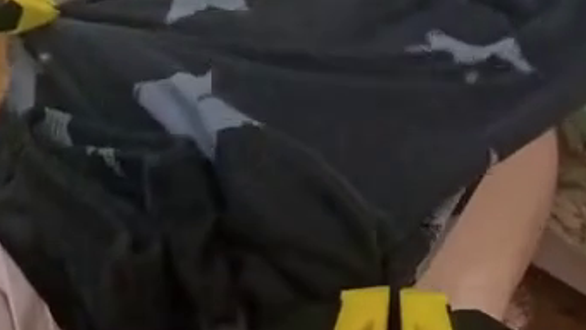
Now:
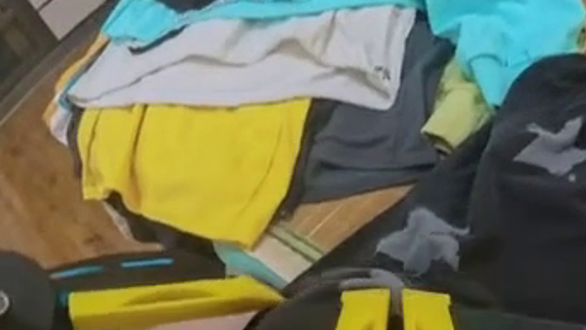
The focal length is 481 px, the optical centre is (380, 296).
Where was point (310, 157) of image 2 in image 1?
out of view
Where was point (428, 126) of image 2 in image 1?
out of view
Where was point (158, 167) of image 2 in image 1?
out of view
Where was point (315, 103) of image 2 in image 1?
out of view
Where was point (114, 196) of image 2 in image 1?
out of view
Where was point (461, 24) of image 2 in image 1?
out of view
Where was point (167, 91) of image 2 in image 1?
out of view
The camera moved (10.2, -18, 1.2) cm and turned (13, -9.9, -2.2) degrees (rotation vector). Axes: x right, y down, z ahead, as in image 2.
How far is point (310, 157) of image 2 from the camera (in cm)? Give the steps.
Same point in image 1: out of view, so can't triangulate
Depth ≈ 44.9 cm
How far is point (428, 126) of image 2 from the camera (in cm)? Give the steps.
Same point in image 1: out of view, so can't triangulate
Depth ≈ 42.3 cm
